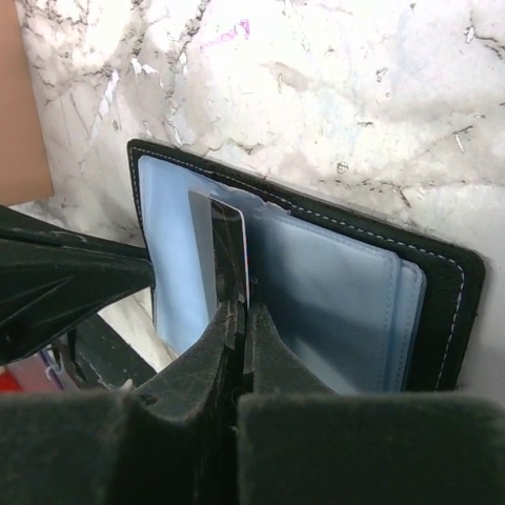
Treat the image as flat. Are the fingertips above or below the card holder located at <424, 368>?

Above.

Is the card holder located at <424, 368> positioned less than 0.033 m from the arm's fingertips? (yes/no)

No.

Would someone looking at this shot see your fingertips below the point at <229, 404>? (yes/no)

No.

